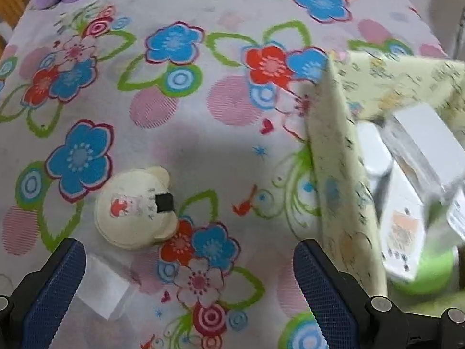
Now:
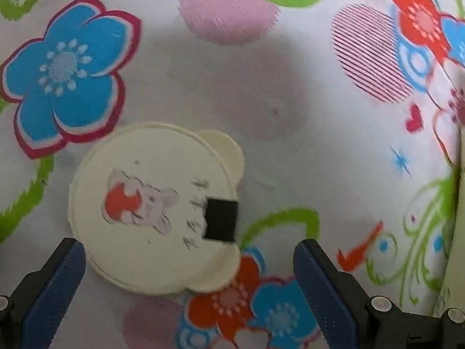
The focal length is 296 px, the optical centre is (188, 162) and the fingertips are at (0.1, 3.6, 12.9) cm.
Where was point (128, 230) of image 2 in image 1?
[123, 219]
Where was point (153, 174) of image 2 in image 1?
[130, 191]
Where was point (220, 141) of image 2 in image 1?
[157, 170]
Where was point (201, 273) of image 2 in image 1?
[159, 229]
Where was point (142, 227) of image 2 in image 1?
[129, 215]
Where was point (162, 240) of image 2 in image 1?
[138, 219]
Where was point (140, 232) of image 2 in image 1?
[128, 218]
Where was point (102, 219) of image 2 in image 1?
[111, 217]
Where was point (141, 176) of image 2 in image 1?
[125, 194]
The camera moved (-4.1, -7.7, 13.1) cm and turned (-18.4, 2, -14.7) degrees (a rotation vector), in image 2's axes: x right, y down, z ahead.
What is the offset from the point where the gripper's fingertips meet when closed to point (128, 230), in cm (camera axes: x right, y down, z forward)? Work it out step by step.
Match in image 1: (123, 219)
Lens distortion: small
Corrected for the turn = (123, 219) rotated by (18.4, -2, 14.7) degrees = (112, 104)
Parallax in y = 104 − 230 = -126 px
Pixels from centre = 104 − 162 = -58 px
Depth = (focal length × move down − pixels from centre × move ahead) ÷ parallax = (296 × (-7.7) − (-58) × 13.1) ÷ (-126) = (-2279.2 − (-759.8)) ÷ (-126) = -1519.4 ÷ (-126) = 12.1 cm
Right of the camera = (x − centre x) × depth ÷ focal length = (128 − 188) × 12.1 ÷ 296 = -2.5 cm
Down from the camera = (y − centre y) × depth ÷ focal length = (230 − 162) × 12.1 ÷ 296 = 2.8 cm
From the fingertips = (right, down, depth) − fingertips = (-2.5, 2.8, 12.1) − (0.1, 3.6, 12.9) = (-2.6, -0.8, -0.8) cm
Is that point where the fingertips would close? maybe
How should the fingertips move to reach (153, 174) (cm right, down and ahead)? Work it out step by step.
Match in image 1: (130, 191)
Lens distortion: small
Corrected for the turn = (130, 191) rotated by (18.4, -2, 14.7) degrees = (124, 78)
Parallax in y = 78 − 174 = -96 px
Pixels from centre = 78 − 162 = -84 px
Depth = (focal length × move down − pixels from centre × move ahead) ÷ parallax = (296 × (-7.7) − (-84) × 13.1) ÷ (-96) = (-2279.2 − (-1100.4)) ÷ (-96) = -1178.8 ÷ (-96) = 12.3 cm
Right of the camera = (x − centre x) × depth ÷ focal length = (153 − 188) × 12.3 ÷ 296 = -1.5 cm
Down from the camera = (y − centre y) × depth ÷ focal length = (174 − 162) × 12.3 ÷ 296 = 0.5 cm
From the fingertips = (right, down, depth) − fingertips = (-1.5, 0.5, 12.3) − (0.1, 3.6, 12.9) = (-1.6, -3.1, -0.6) cm
Is that point where the fingertips would close? no
